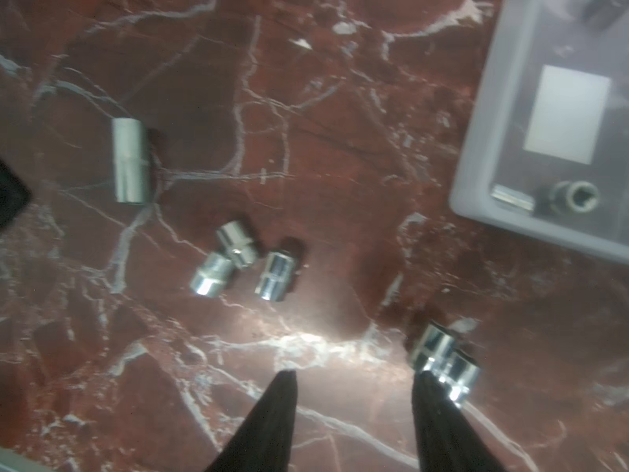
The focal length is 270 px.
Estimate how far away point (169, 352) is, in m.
0.17
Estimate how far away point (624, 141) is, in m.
0.14
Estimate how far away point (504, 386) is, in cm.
15.3
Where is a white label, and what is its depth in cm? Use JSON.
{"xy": [572, 92], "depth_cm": 14.7}
